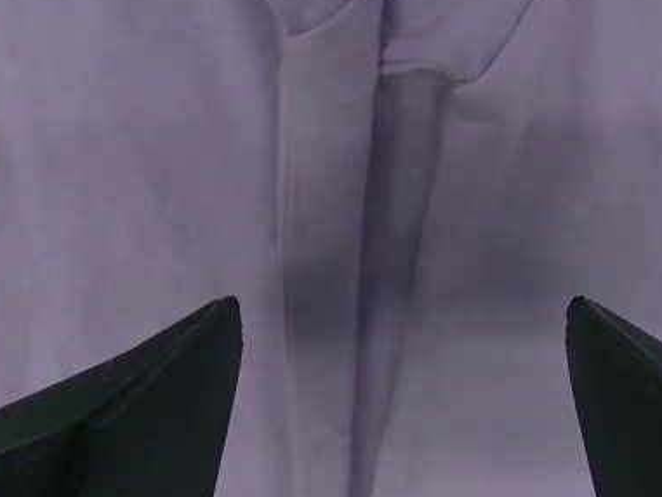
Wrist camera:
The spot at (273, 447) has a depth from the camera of 20 cm.
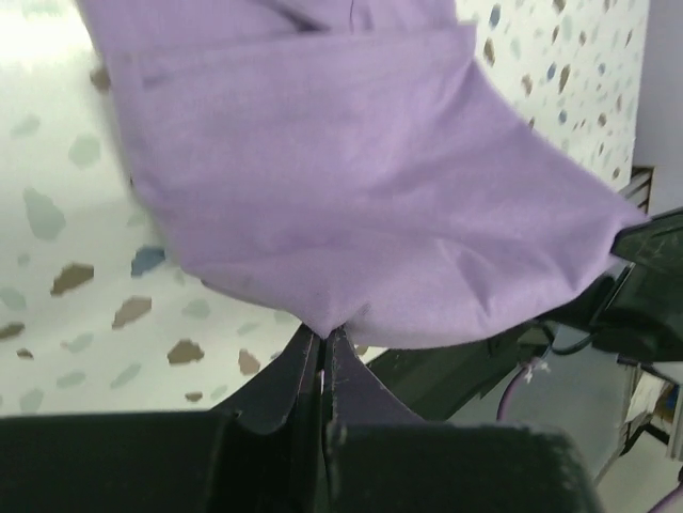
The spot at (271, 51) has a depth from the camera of 21 cm.
